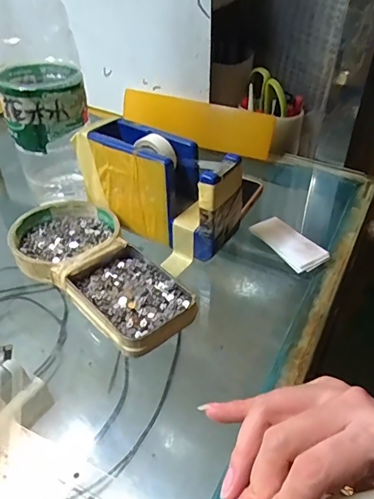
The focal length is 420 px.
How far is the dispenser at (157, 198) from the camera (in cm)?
35.4
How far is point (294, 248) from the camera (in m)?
0.365
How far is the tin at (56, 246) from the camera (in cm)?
34.1
